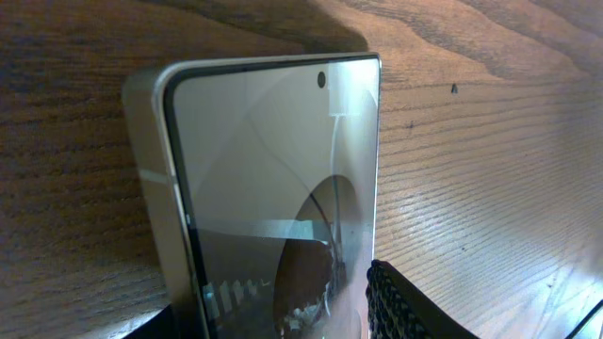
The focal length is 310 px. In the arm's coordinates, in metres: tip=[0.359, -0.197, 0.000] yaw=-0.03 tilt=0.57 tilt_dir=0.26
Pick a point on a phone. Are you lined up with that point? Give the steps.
Phone: pixel (254, 128)
Where the gripper would land: (300, 278)
Offset right in the image ~ -0.014 m
Offset up in the image ~ 0.049 m
Image right, in the arm's axes = (cos(yaw), sin(yaw)) = (cos(-0.03), sin(-0.03)) = (1.000, -0.030)
Image up, in the arm's axes = (-sin(yaw), cos(yaw)) = (0.030, 1.000)
Move = offset right * image right + offset up * image up = -0.014 * (1.000, -0.030) + 0.049 * (0.030, 1.000) = (-0.013, 0.049) m
Goal = tip + move = (0.359, -0.197) + (-0.013, 0.049) = (0.346, -0.148) m
Distance to move = sqrt((-0.013)**2 + 0.049**2) = 0.051 m
Lined up (within 0.02 m)? 0.051 >= 0.02, so no
